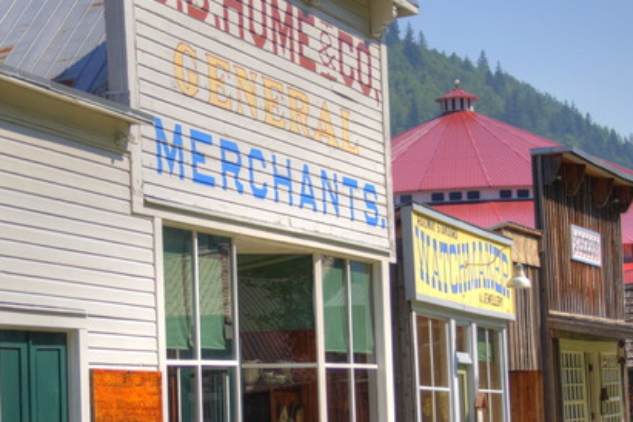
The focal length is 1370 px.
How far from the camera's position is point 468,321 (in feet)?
64.8

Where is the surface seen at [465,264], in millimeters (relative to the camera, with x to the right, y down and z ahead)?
(2112, 757, 19659)

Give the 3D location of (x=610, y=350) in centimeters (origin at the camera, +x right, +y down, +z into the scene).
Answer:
(570, 271, 2704)

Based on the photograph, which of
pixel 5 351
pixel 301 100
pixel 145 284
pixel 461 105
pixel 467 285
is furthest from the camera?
pixel 461 105

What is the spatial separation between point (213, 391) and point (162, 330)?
1273 millimetres

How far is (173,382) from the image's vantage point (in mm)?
12239

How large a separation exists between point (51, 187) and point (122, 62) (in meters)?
1.74

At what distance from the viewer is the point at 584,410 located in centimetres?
2529

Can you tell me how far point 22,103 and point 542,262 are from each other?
14.0m

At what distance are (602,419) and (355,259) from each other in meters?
11.5

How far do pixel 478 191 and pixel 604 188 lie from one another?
35.1 m

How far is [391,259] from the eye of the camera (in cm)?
1696

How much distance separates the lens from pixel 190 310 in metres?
12.6

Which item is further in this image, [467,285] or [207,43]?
[467,285]

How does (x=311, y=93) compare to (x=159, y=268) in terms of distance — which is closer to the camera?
(x=159, y=268)

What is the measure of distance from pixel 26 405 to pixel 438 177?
52.3 metres

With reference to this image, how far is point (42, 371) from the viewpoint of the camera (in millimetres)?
10398

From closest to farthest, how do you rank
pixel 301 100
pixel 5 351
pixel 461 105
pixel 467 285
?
1. pixel 5 351
2. pixel 301 100
3. pixel 467 285
4. pixel 461 105

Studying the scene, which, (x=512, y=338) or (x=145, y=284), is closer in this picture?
(x=145, y=284)

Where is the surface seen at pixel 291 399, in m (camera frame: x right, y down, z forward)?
(-0.27, 2.10, 15.24)

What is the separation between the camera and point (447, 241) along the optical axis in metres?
19.1

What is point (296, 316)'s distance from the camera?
1528cm

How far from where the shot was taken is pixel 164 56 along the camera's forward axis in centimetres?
1253
